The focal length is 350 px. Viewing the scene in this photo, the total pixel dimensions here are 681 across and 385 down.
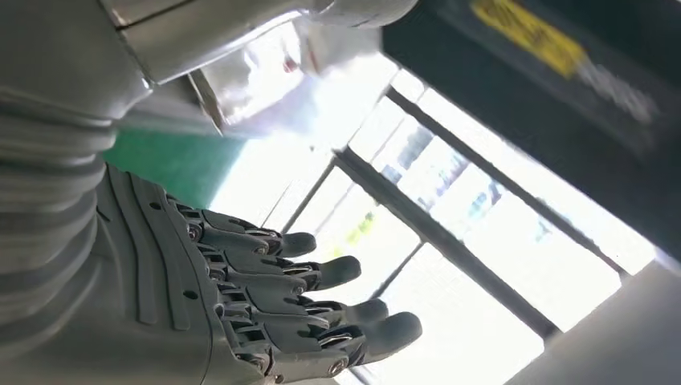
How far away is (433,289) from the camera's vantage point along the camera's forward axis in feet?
6.212

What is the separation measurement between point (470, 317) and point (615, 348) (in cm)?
60.8

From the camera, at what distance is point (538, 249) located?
1699 mm

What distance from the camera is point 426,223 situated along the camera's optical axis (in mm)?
1911

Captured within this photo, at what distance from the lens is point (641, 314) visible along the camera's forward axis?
134.5 cm

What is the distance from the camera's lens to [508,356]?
5.715ft

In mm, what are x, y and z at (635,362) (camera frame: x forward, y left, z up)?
(1338, -1154, -647)

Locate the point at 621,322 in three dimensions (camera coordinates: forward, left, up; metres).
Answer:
(1.371, -1.131, -0.507)

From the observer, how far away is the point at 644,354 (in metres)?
1.328

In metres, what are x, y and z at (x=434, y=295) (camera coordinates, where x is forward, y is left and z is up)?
(1.891, -0.522, -0.543)

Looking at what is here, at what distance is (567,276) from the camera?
5.408 ft

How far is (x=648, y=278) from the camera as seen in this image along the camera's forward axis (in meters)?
1.353

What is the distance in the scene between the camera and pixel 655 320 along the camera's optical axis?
52.06 inches
